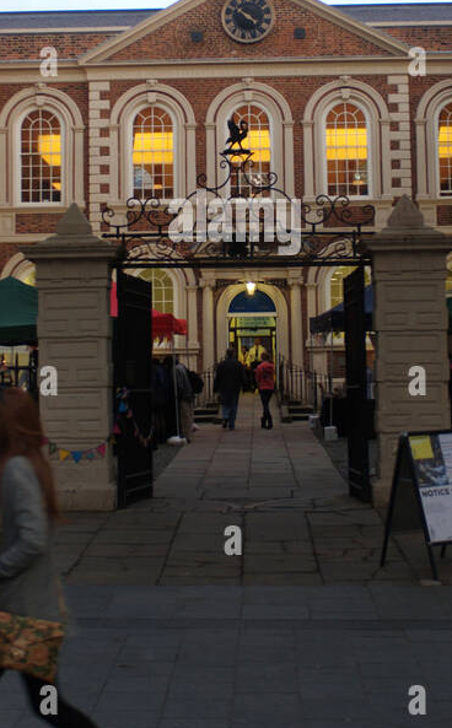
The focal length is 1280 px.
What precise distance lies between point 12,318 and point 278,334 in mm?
21923

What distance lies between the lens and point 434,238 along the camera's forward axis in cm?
1384

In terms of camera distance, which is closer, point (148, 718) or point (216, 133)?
point (148, 718)

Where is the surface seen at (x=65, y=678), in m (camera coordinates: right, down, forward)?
(-0.88, 1.73, 7.21)

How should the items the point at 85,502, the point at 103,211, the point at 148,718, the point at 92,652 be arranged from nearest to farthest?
1. the point at 148,718
2. the point at 92,652
3. the point at 85,502
4. the point at 103,211

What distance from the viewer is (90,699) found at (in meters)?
6.79

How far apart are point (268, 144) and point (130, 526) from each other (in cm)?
2685

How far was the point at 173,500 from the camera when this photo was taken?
15.2 meters

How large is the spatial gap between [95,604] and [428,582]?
263 cm

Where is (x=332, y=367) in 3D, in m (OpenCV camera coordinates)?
(2.93, 0.08, 35.38)

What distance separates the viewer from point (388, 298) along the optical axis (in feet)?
45.4

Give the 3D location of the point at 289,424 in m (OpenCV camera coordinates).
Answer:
(1.53, 1.43, 31.01)

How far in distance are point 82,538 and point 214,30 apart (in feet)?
94.8

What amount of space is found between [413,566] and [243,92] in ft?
96.4

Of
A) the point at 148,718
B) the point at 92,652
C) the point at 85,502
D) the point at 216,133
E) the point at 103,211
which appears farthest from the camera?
the point at 216,133

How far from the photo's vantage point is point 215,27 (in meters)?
38.7

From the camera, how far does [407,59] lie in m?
38.4

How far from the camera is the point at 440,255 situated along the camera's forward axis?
13.9 meters

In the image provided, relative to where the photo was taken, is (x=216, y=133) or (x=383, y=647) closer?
(x=383, y=647)

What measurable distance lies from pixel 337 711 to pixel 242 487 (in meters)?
10.0

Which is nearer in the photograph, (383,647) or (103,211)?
(383,647)

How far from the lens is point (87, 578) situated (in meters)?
10.4

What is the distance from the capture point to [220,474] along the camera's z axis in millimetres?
18395
